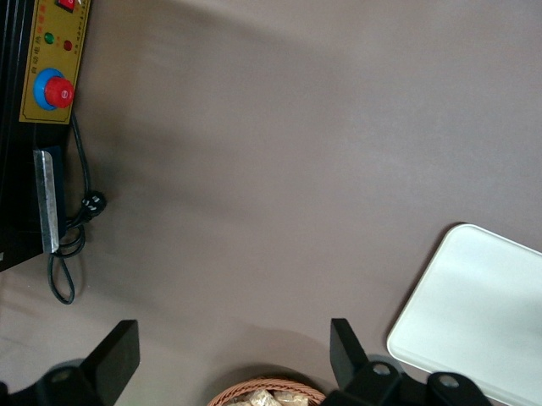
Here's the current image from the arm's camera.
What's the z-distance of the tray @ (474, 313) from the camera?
About 0.530 m.
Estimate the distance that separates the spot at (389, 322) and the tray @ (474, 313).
About 0.135 m.
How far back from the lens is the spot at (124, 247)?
About 0.545 m.
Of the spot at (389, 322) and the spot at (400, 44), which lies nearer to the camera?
The spot at (400, 44).
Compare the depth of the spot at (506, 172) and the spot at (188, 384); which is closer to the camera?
The spot at (506, 172).
